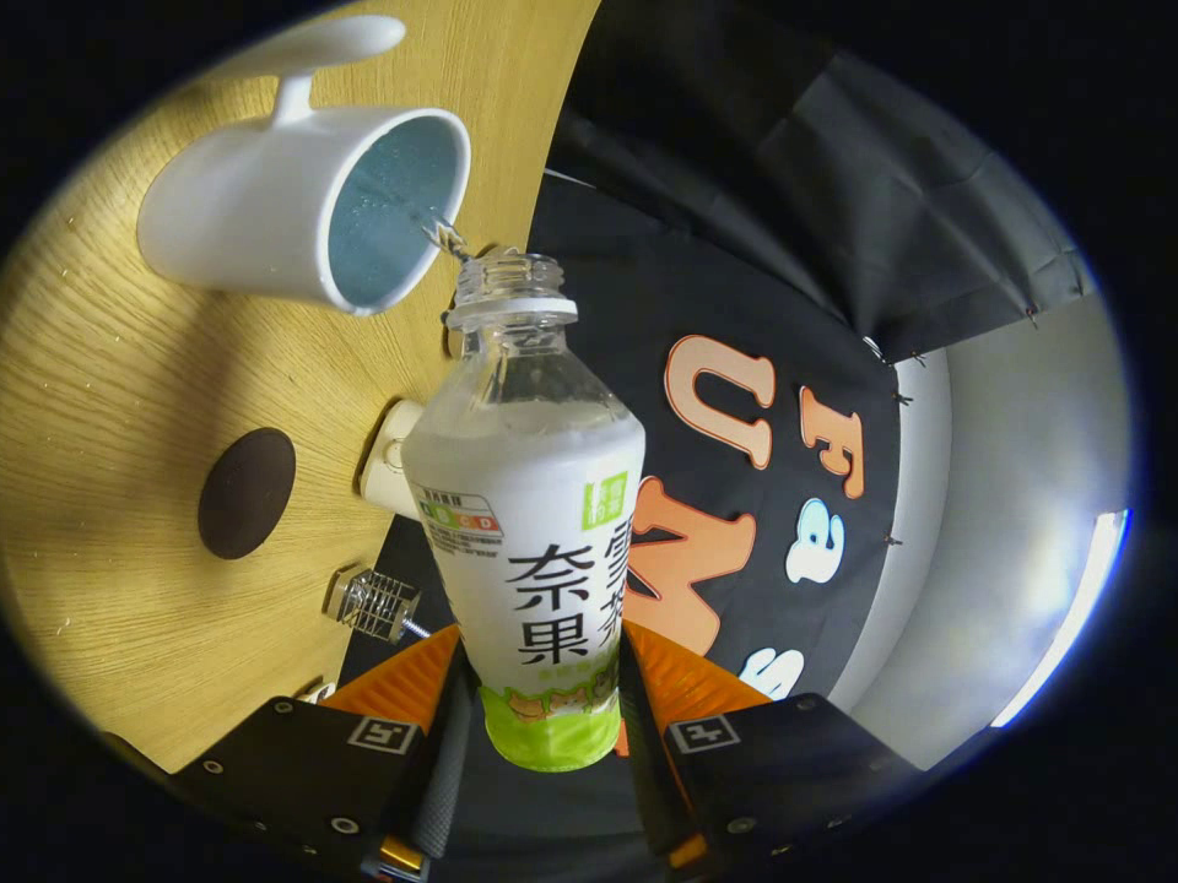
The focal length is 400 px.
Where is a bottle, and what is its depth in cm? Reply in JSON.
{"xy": [523, 449], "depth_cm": 7.3}
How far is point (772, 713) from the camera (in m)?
0.063
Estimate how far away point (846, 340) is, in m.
1.007
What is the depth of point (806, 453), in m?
0.835
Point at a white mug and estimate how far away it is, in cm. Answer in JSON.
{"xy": [288, 206], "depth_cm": 4.5}
